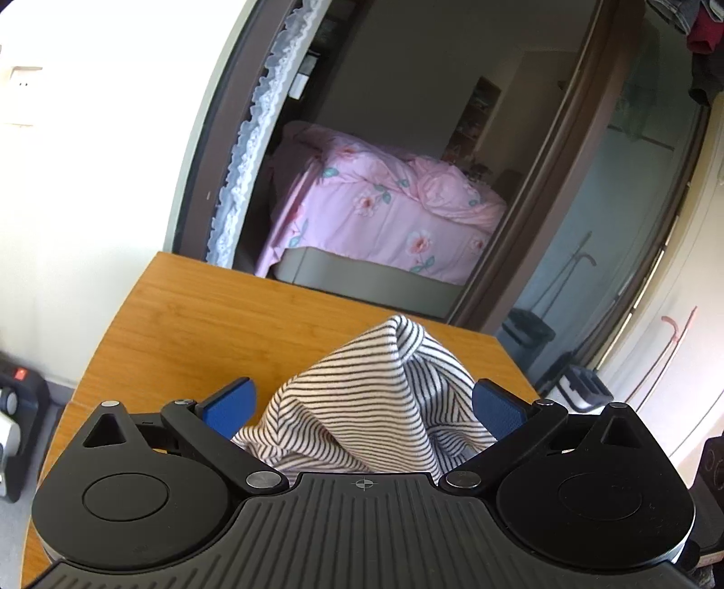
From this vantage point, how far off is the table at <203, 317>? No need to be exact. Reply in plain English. The distance between the lens and the table at <203, 317> is 0.36 meters.
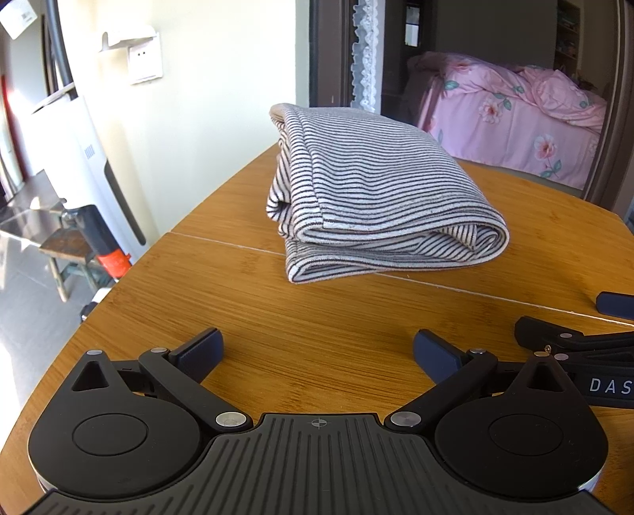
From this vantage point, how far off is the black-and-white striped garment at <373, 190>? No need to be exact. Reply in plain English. The distance between the lens and the black-and-white striped garment at <373, 190> is 0.19 meters.
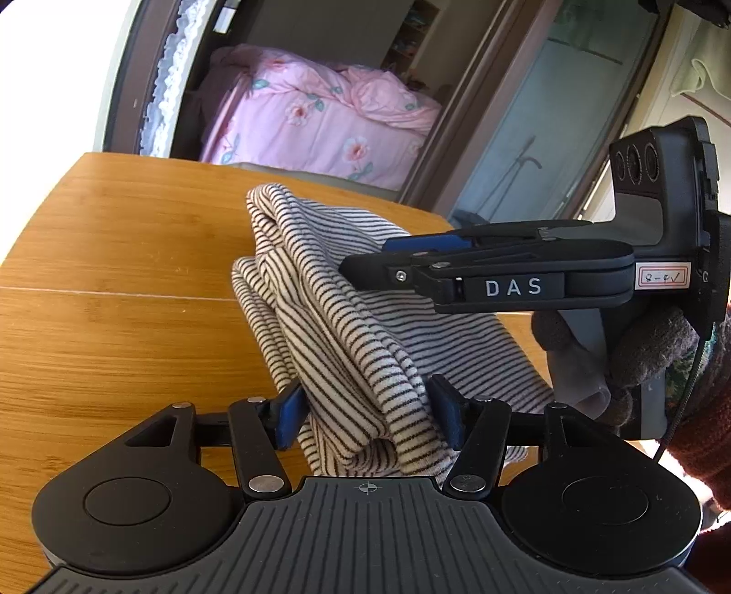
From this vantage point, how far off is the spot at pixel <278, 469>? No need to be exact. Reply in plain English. The distance between the lens and the spot at pixel <278, 469> is 0.07 meters.
